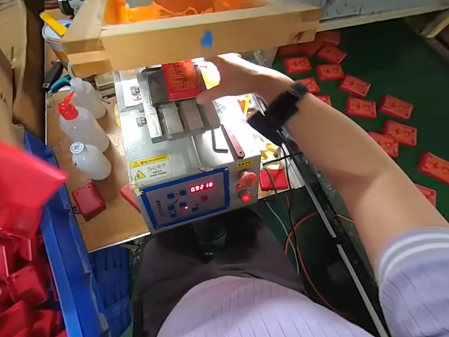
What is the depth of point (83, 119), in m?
0.519
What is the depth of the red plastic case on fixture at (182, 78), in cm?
36.8
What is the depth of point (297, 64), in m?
0.685
